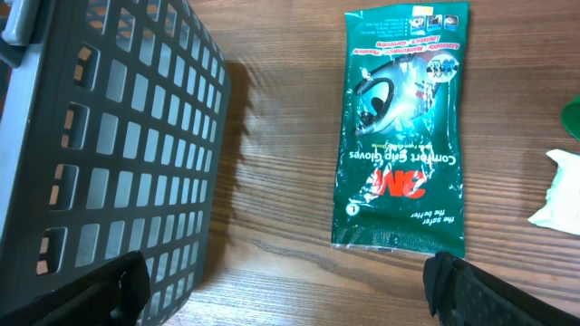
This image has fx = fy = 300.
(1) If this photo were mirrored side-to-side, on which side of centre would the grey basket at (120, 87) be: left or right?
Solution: right
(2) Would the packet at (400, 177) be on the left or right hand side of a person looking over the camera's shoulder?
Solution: right
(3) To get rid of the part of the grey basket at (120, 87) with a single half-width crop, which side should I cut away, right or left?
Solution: left
